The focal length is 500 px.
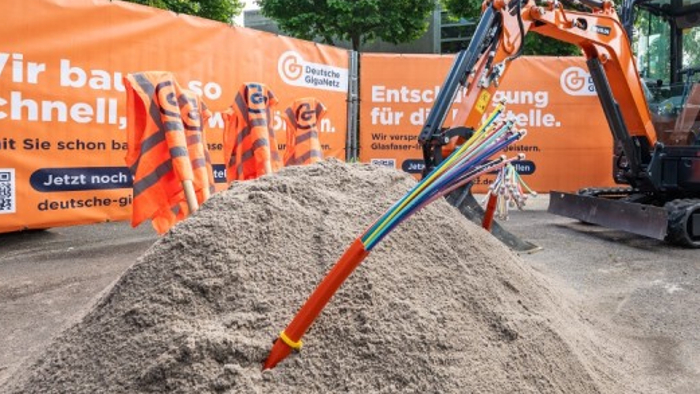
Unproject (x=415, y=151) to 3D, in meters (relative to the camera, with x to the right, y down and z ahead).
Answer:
(1.19, -0.82, 8.79)

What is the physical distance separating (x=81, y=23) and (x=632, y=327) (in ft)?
19.5

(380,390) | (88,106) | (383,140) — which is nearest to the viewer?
(380,390)

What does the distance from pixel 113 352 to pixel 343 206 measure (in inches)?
39.2

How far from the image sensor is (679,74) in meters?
6.15

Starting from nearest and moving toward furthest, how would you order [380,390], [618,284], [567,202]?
[380,390] → [618,284] → [567,202]

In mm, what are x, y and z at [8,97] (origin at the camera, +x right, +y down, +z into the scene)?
(-3294, -980, 5141)

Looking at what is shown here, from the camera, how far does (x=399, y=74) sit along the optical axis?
8676 mm

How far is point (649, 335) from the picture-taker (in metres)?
2.79

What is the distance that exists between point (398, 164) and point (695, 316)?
19.9 ft

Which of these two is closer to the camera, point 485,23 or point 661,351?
point 661,351

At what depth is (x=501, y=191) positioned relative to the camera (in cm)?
245

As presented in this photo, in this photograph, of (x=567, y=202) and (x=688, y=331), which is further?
(x=567, y=202)

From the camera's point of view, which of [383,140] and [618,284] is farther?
[383,140]

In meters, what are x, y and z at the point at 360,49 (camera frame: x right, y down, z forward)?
(0.51, -6.34, 21.14)

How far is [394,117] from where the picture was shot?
8734mm

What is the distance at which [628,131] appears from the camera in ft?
19.4

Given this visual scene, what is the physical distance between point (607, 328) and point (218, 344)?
2.25m

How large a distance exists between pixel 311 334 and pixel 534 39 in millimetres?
15059

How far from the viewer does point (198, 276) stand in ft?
5.21

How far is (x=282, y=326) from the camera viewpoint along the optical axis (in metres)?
1.53

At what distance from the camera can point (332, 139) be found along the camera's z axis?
816 cm

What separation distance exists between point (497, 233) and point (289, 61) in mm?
4359
